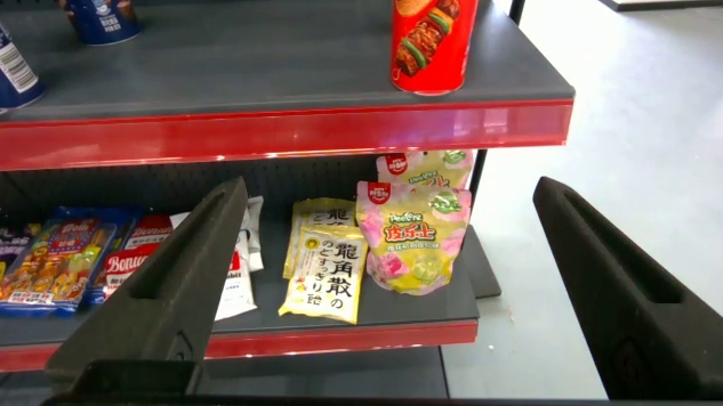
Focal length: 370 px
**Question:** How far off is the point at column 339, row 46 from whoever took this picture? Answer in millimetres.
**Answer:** Looks like 402 mm.

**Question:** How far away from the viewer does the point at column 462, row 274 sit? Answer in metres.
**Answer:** 0.716 m.

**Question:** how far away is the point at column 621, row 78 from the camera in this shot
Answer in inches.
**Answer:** Approximately 91.0 in.

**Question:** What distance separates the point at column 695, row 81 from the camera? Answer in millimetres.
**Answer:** About 2289 mm.

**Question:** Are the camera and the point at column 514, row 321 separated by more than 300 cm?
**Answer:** No.

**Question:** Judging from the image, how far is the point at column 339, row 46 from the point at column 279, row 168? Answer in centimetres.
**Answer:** Around 39.7 cm, point to point.

